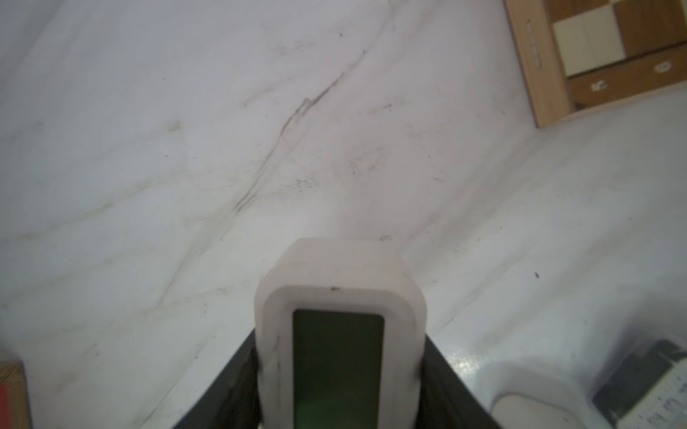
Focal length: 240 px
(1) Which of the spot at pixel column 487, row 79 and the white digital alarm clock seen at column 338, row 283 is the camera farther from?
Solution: the spot at pixel column 487, row 79
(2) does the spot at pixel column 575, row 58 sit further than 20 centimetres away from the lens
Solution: no
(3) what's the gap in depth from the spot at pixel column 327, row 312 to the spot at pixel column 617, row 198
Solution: 6.9 centimetres
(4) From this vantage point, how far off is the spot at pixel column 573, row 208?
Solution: 14.2 centimetres
